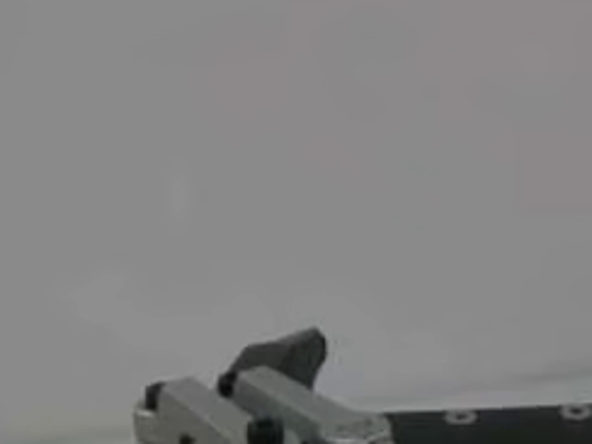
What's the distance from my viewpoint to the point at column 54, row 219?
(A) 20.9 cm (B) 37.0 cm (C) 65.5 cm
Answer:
C
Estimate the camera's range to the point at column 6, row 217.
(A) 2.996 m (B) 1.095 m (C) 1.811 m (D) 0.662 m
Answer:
D
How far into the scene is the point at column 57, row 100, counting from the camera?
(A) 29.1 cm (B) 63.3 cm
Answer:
B
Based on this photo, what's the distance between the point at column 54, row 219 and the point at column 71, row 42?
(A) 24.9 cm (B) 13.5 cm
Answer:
B
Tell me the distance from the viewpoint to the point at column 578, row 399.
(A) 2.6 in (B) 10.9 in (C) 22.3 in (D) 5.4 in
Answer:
C
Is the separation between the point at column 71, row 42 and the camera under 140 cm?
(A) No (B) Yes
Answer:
B
